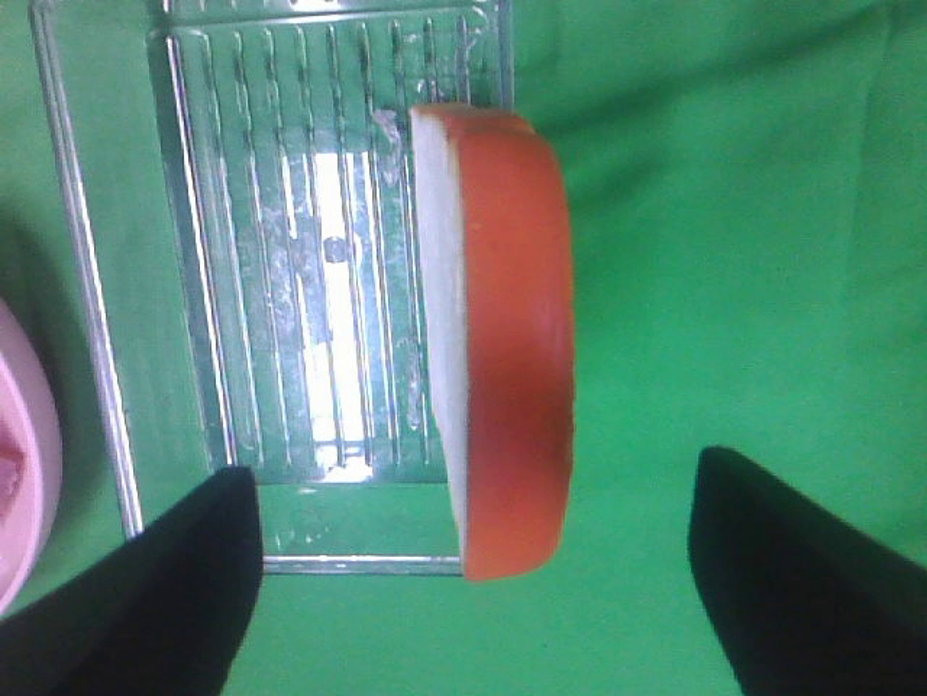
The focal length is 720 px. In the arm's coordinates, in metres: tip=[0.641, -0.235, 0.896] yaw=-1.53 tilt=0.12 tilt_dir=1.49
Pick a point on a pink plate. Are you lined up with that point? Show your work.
Pink plate: pixel (31, 435)
Where the gripper would land: (471, 471)
Offset right in the picture: about -0.163 m
Offset up in the picture: about -0.056 m (measured in the arm's xy plane; from this camera angle, the point appears above the landing spot)
Picture right, in the arm's axes = (cos(yaw), sin(yaw)) = (cos(-1.53), sin(-1.53)) = (0.041, -0.999)
Picture up, in the arm's axes = (-sin(yaw), cos(yaw)) = (0.999, 0.041)
Move = offset right * picture right + offset up * picture up = -0.163 * (0.041, -0.999) + (-0.056) * (0.999, 0.041) = (-0.063, 0.161) m
Goal = tip + move = (0.641, -0.235) + (-0.063, 0.161) = (0.578, -0.074) m
Length of the move = sqrt((-0.063)^2 + 0.161^2) = 0.173 m
Lined up (within 0.02 m)? 0.173 >= 0.02, so no
